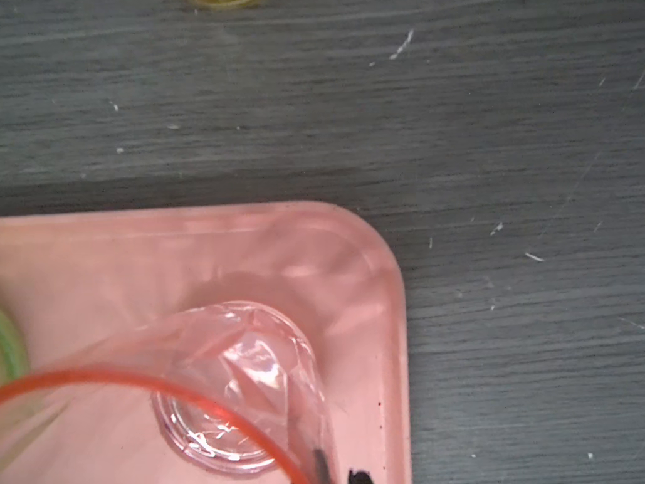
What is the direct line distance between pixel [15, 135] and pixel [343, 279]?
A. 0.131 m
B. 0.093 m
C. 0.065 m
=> A. 0.131 m
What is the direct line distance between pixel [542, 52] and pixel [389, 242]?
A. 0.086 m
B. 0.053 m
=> A. 0.086 m
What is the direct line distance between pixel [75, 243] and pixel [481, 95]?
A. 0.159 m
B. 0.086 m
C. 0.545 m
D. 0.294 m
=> A. 0.159 m
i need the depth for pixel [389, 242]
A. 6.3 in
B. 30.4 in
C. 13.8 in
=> A. 6.3 in
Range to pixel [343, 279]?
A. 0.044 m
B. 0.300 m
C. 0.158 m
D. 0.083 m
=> C. 0.158 m
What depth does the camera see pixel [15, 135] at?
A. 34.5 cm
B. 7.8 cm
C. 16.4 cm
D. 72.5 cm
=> C. 16.4 cm
